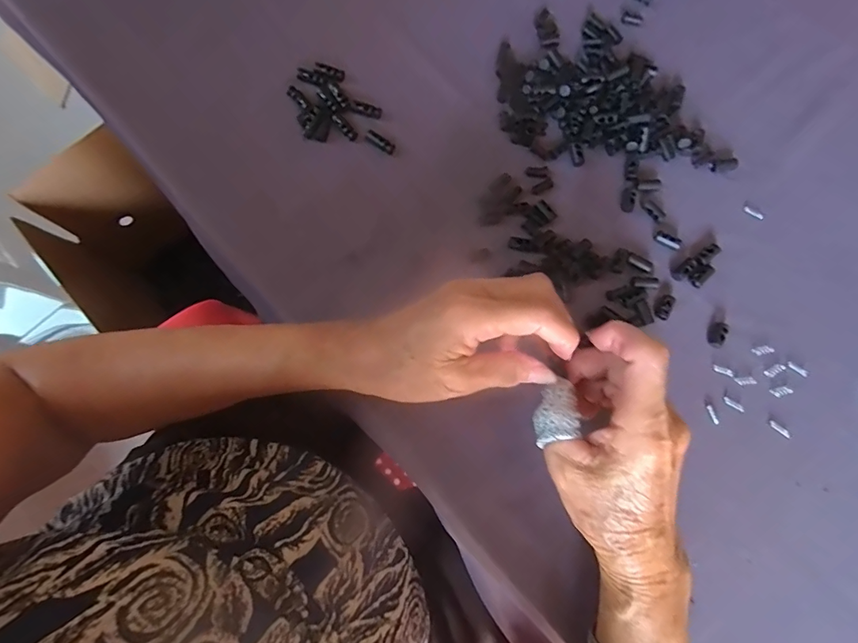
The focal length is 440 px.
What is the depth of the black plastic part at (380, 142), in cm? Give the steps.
Endpoints: (366, 133), (394, 151)
Physical span ≈ 2.7 cm
Span in pixels = √((394 - 366)² + (151 - 133)²) = 33 px
Depth = focal length × physical span / span in pixels = 440 × 2.7 / 33 = 36.0 cm
